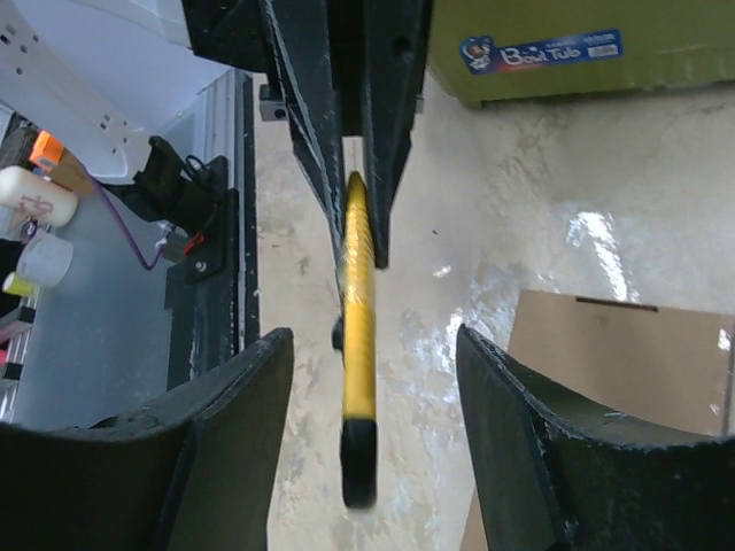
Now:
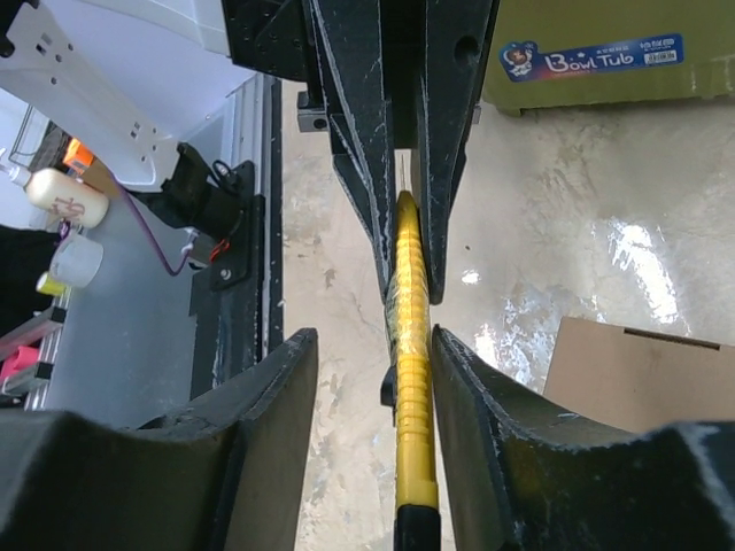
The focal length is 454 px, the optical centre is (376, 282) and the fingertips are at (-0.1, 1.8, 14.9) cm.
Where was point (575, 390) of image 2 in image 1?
[534, 356]
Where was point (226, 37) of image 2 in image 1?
[186, 28]
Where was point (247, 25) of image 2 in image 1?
[206, 18]
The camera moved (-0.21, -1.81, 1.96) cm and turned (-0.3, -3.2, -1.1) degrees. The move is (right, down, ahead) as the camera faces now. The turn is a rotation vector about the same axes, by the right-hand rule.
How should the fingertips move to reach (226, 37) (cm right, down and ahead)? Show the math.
Match in image 1: (186, 28)
Lens distortion: too large to triangulate
Estimated depth ~ 25.5 cm
Right of the camera ~ -8.5 cm
Down from the camera ~ -14.0 cm
Offset = (right, down, depth) - fingertips = (-8.5, -14.0, 25.5) - (-0.1, 1.8, 14.9) = (-8.4, -15.8, 10.6) cm
Between the fingers? no
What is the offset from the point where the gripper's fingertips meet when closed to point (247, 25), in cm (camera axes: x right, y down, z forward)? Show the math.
Match in image 1: (206, 18)
Lens distortion: too large to triangulate
Estimated depth ~ 24.5 cm
Right of the camera ~ -7.1 cm
Down from the camera ~ -14.1 cm
Offset = (right, down, depth) - fingertips = (-7.1, -14.1, 24.5) - (-0.1, 1.8, 14.9) = (-7.0, -15.9, 9.6) cm
Between the fingers? no
